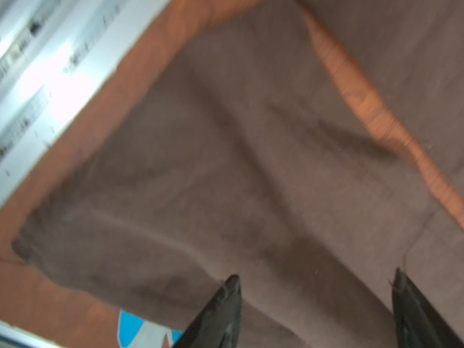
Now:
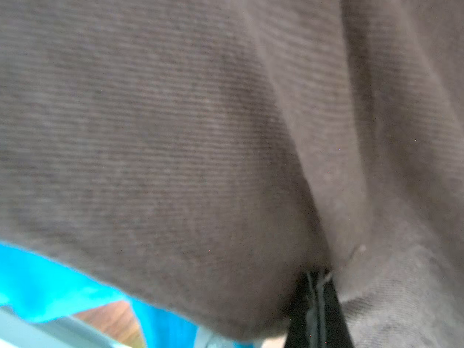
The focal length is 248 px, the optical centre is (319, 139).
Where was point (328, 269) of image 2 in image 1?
moved
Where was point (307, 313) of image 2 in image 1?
on the gripper
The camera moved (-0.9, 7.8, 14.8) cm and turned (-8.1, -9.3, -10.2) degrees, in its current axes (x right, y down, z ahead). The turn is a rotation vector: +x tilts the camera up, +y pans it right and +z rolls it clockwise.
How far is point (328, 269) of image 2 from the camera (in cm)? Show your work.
Match in image 1: it moved, so can't triangulate
Depth ≈ 8.9 cm
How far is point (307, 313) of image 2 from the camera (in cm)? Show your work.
Match in image 1: it moves with the camera, so can't triangulate
Depth ≈ 7.1 cm
